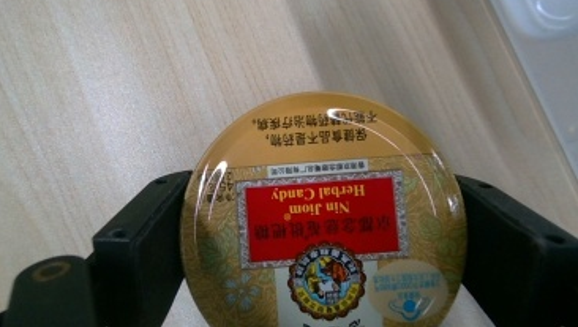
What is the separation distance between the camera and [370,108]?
74 millimetres

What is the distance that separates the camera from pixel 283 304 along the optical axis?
7.0 cm

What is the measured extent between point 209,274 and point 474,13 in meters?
0.114

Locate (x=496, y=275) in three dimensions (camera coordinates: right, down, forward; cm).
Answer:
(4.4, 2.4, 7.2)

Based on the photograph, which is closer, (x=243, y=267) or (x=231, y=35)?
(x=243, y=267)

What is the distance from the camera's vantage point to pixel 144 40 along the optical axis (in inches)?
4.30

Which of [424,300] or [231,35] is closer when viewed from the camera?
[424,300]

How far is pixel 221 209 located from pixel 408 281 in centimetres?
4.1

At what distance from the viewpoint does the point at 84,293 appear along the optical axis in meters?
0.054

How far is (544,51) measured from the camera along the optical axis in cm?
11.3

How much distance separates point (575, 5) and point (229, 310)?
0.141 meters

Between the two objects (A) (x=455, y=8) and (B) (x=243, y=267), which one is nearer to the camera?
(B) (x=243, y=267)

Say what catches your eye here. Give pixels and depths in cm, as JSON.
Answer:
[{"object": "round gold candy tin", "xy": [326, 228], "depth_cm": 7.1}, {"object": "box", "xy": [555, 7], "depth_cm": 11.4}]

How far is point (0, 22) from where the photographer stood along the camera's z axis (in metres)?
0.108

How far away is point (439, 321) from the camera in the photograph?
0.234 ft

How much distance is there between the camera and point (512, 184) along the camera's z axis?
110 mm

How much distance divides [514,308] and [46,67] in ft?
0.465

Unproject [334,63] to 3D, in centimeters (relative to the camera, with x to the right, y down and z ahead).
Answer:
(1.4, -3.2, 11.0)
